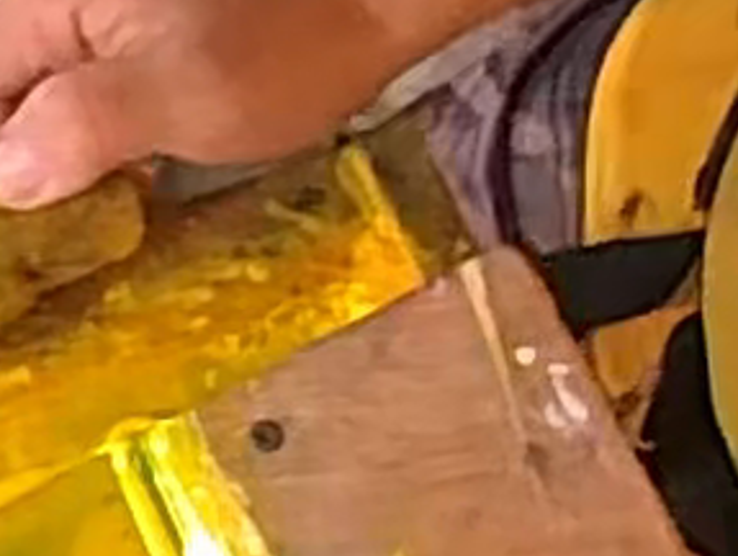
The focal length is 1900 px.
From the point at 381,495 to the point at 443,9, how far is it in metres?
0.122

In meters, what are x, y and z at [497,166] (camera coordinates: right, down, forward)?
(0.053, -0.046, 0.785)

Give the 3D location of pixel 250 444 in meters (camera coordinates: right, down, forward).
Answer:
(-0.028, 0.040, 0.455)

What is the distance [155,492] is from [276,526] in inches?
1.32

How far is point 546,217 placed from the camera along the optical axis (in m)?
0.779

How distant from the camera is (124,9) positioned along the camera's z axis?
425 mm

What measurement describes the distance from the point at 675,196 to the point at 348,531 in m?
0.294

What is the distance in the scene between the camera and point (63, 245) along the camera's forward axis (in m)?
0.427

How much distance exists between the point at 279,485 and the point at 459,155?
13.39 inches

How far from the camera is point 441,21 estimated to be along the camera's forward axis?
18.66 inches

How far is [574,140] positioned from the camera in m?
0.763

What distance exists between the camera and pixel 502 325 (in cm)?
44.2

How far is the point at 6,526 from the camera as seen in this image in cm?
45.9

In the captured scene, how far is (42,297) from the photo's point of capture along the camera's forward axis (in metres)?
0.431

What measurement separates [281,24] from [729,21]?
0.837ft

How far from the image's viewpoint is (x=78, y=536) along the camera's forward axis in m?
0.463

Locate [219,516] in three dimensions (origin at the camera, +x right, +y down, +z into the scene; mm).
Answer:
(-36, 58, 457)
